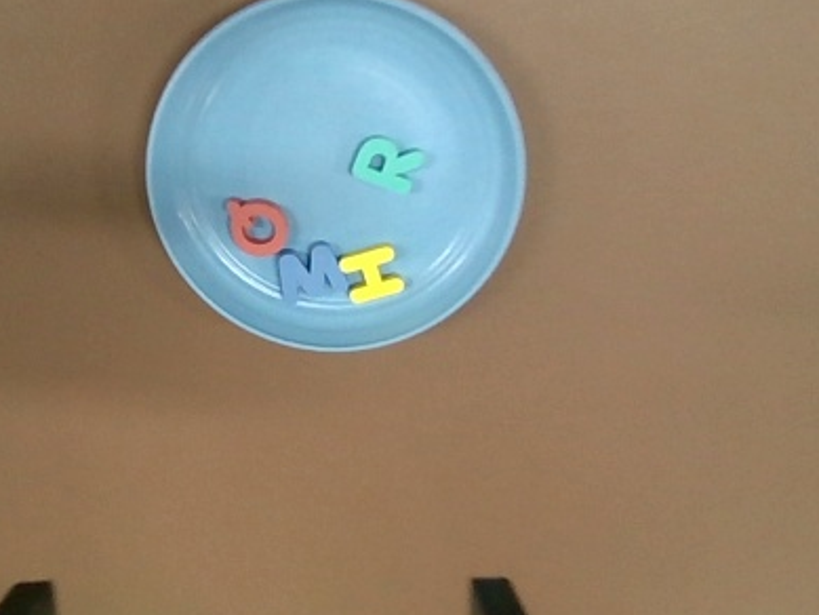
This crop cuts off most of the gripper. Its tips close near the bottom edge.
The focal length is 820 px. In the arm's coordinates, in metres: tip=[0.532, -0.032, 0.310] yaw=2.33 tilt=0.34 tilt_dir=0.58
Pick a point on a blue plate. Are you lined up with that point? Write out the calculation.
Blue plate: at (316, 72)
Spot straight below the gripper: (326, 165)
Error right in the image ≈ -0.004 m
Error up in the image ≈ 0.049 m
Image right, in the arm's axes = (cos(yaw), sin(yaw)) = (cos(2.33), sin(2.33)) = (-0.688, 0.725)
Image up, in the arm's axes = (-sin(yaw), cos(yaw)) = (-0.725, -0.688)
Move = error right × image right + error up × image up = -0.004 × (-0.688, 0.725) + 0.049 × (-0.725, -0.688) = (-0.033, -0.037) m
Goal = tip + move = (0.532, -0.032) + (-0.033, -0.037) = (0.499, -0.069) m
Length of the move = √((-0.033)² + (-0.037)²) = 0.050 m
Lined up (within 0.02 m)? 0.050 ≥ 0.02, so no
